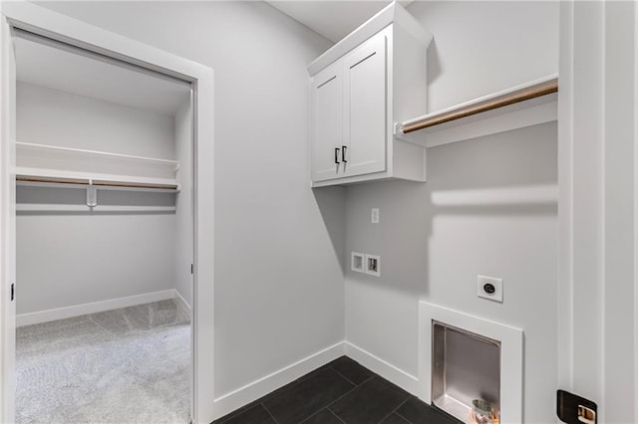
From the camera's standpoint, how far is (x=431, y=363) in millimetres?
1705

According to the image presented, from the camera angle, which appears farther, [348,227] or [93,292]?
[93,292]

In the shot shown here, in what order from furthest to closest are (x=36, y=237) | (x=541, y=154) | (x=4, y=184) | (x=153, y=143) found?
(x=153, y=143), (x=36, y=237), (x=541, y=154), (x=4, y=184)

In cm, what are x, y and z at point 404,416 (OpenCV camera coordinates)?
(52, 124, 161)

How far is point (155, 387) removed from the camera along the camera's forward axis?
1.88 meters

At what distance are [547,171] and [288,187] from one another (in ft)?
4.84

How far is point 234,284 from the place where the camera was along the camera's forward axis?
1.70 meters

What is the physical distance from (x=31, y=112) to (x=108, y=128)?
651 millimetres

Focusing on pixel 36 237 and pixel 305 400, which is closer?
pixel 305 400

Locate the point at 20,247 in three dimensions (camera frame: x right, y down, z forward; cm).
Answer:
(-318, 38, 284)

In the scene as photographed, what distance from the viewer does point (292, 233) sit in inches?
77.7

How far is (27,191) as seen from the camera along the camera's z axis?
286 centimetres

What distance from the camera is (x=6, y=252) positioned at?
3.61 ft

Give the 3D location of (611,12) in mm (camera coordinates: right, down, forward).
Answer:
(530, -362, 483)

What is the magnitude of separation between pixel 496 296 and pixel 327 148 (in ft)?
4.43

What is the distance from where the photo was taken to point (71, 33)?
3.88 ft

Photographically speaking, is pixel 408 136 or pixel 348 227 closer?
pixel 408 136

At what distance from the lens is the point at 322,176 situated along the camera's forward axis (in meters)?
1.93

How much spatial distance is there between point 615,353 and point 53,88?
15.0 feet

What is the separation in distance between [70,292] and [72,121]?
6.47 ft

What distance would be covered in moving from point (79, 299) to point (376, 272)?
137 inches

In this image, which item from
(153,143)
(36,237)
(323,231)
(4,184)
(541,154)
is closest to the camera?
(4,184)

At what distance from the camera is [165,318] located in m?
3.10
